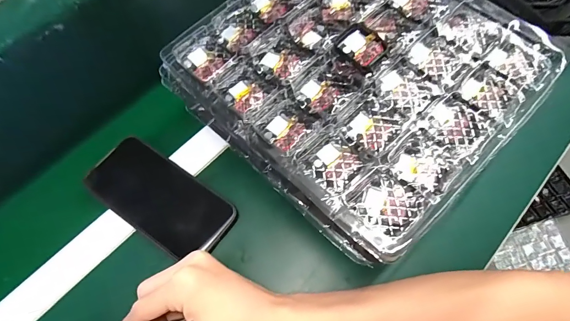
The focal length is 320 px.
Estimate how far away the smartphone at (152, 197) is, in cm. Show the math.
Edges: (102, 159), (218, 243)
Real span parallel to the image plane ≈ 15.2 cm
Apparent span = sqrt((218 - 102)^2 + (243 - 159)^2) = 143 px
Distance = focal length * real span / apparent span = 320 * 15.2 / 143 = 34.0 cm
